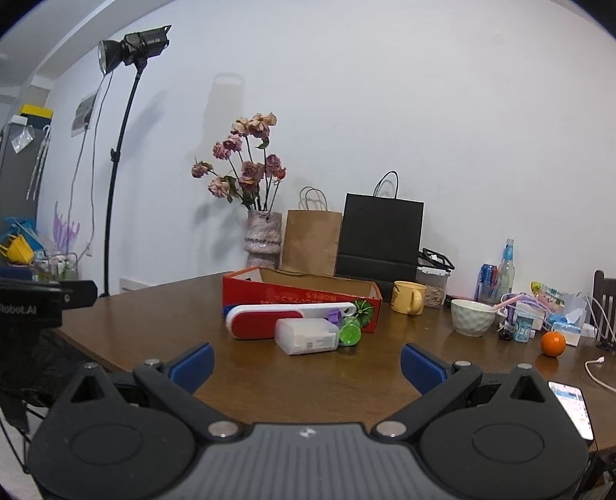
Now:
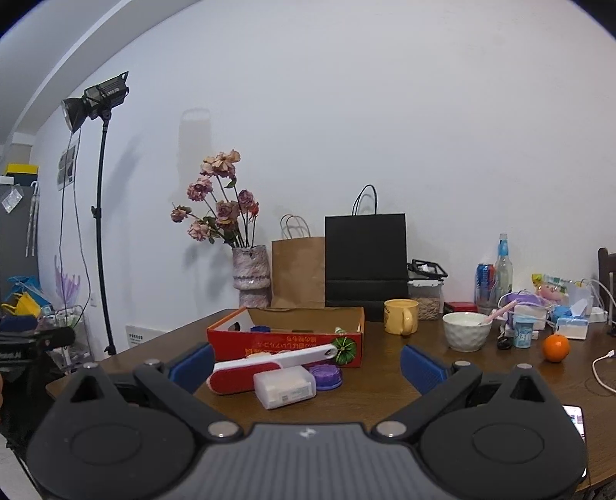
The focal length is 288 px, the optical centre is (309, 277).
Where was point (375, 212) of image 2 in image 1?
[395, 197]
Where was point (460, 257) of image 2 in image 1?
[466, 255]
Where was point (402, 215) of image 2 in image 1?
[421, 204]
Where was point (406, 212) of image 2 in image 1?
[424, 202]
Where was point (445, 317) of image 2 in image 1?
[453, 301]
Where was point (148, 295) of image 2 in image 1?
[150, 250]
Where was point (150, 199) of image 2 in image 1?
[169, 154]
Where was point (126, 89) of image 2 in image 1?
[166, 42]
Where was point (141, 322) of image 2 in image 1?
[136, 276]
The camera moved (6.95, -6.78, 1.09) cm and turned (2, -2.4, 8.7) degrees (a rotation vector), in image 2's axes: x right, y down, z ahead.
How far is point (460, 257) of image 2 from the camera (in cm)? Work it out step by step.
Same point in image 1: (466, 255)
Lens distortion: too large to triangulate
Estimated depth ~ 86.6 cm
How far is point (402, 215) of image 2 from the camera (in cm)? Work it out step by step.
Same point in image 1: (421, 204)
Lens distortion: too large to triangulate
Estimated depth ~ 80.4 cm
